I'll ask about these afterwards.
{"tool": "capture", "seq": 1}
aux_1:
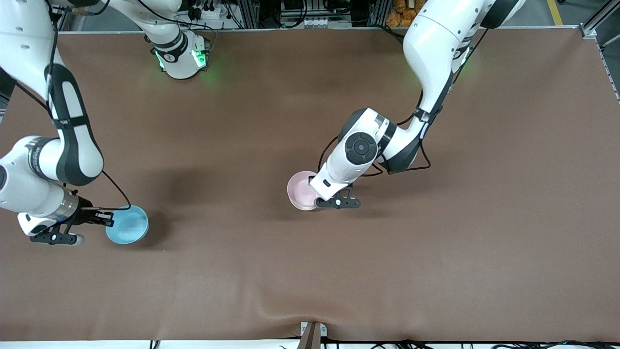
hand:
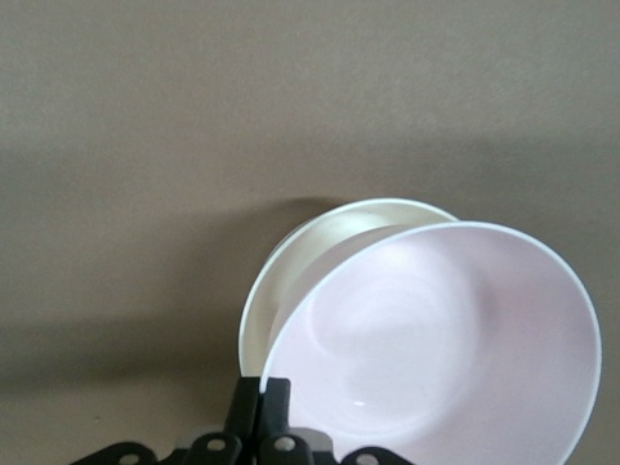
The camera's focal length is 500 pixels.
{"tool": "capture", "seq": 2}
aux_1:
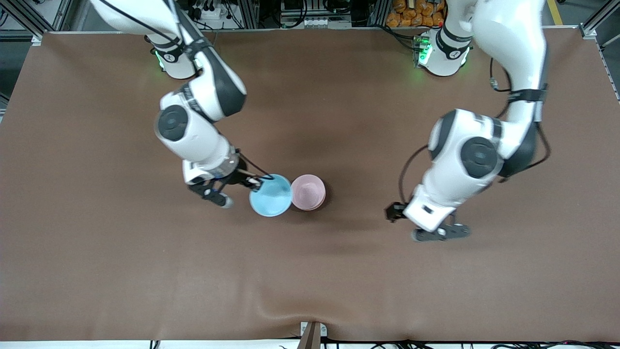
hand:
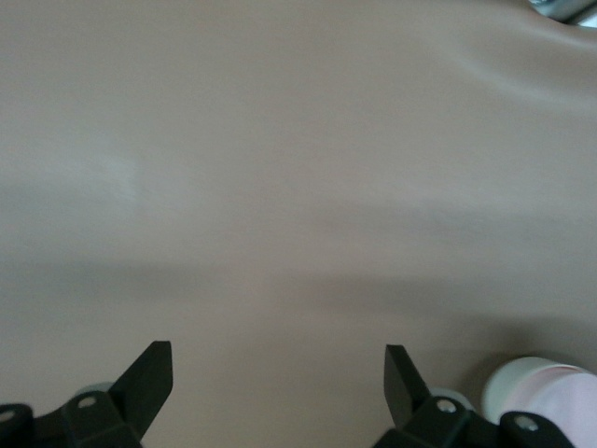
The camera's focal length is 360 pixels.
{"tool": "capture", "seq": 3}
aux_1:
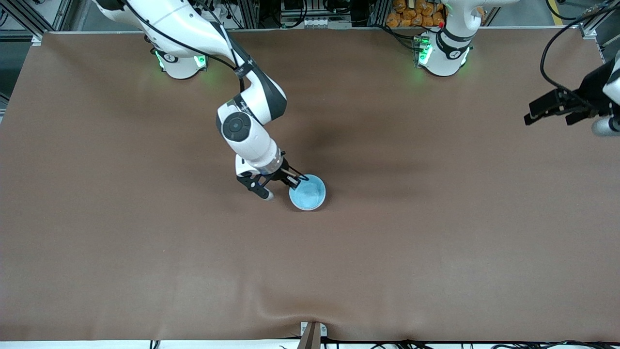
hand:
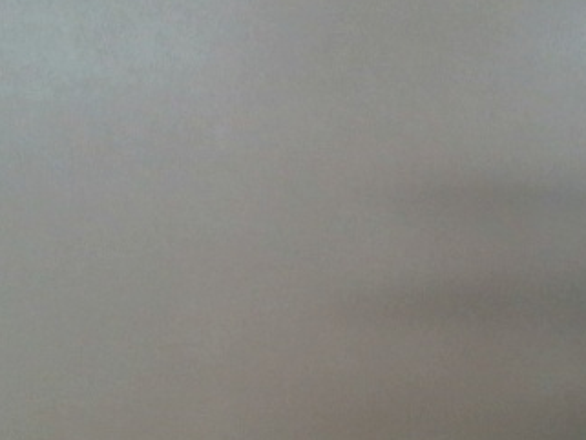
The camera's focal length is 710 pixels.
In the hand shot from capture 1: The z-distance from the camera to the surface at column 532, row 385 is 7 inches.
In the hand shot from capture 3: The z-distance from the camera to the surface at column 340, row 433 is 25 inches.
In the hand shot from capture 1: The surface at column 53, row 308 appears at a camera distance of 8 inches.
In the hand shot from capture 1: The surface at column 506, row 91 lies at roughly 10 inches from the camera.
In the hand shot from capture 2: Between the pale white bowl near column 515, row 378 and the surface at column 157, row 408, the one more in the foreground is the surface at column 157, row 408.
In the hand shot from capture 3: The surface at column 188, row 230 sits 24 inches from the camera.
